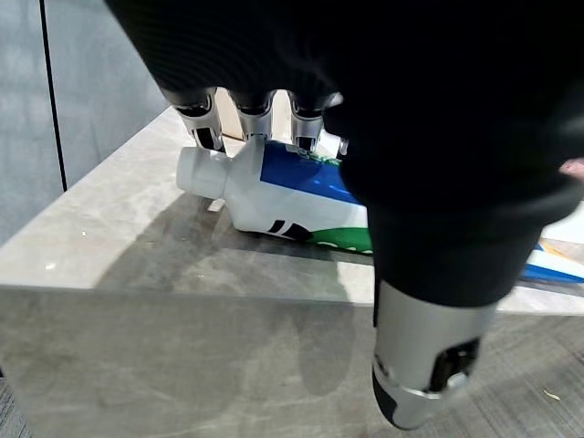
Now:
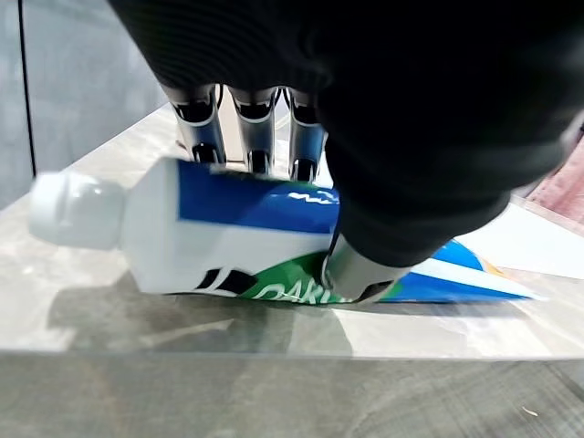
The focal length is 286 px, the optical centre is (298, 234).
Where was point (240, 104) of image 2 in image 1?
on the gripper
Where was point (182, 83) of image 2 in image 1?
on the gripper
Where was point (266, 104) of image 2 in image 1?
on the gripper
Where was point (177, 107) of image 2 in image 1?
on the gripper
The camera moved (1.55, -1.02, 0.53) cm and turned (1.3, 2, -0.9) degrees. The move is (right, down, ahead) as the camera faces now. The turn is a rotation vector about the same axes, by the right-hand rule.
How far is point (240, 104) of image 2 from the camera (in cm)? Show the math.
In image 1: it moves with the camera, so can't triangulate
Depth ≈ 13.3 cm
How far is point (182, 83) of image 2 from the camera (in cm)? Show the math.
In image 1: it moves with the camera, so can't triangulate
Depth ≈ 8.3 cm
